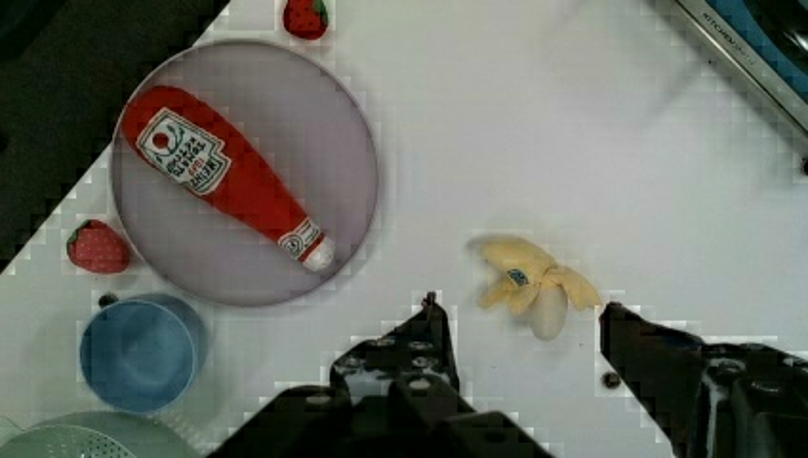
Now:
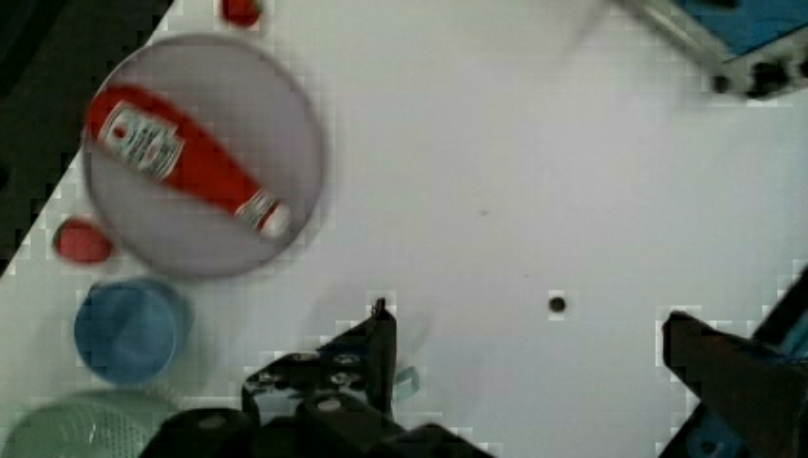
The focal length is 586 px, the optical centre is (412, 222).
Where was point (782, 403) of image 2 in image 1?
on the gripper
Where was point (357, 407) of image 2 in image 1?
on the gripper
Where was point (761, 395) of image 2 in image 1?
on the gripper
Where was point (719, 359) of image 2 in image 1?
on the gripper
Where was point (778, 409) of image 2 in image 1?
on the gripper
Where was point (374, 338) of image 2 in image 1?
on the gripper
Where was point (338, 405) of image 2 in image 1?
on the gripper
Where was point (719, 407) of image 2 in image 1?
on the gripper
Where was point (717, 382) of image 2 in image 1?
on the gripper
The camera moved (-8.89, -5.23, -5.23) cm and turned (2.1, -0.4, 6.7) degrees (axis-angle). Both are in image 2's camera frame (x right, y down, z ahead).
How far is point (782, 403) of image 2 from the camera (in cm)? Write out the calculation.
In image 1: it moves with the camera, so can't triangulate
Depth by eye ~ 11.9 cm
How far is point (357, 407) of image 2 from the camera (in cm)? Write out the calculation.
In image 1: it moves with the camera, so can't triangulate
Depth by eye ~ 10.2 cm
